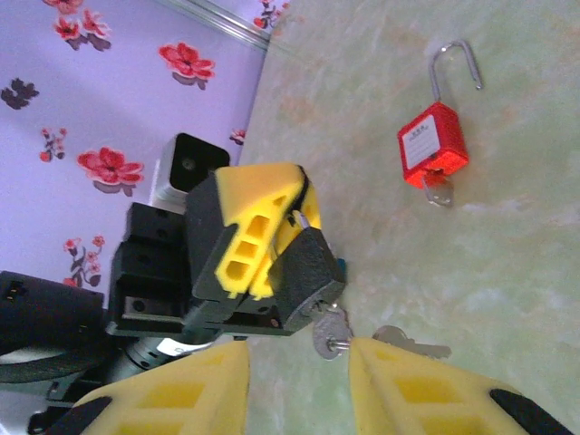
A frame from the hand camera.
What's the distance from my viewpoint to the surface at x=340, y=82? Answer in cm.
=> Approximately 41.1 centimetres
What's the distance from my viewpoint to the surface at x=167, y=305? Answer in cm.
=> Approximately 17.4 centimetres
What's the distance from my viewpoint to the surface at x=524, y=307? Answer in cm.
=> Approximately 17.4 centimetres
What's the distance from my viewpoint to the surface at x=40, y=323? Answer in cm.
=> Approximately 19.4 centimetres
